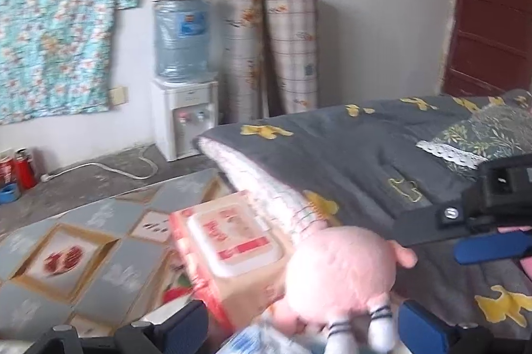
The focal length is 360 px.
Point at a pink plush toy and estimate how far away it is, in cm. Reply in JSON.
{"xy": [341, 272], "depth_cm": 29.4}
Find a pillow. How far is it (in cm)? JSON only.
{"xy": [498, 131], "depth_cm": 58.2}
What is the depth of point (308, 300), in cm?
30.0
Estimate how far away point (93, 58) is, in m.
1.335
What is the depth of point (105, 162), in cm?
158.9
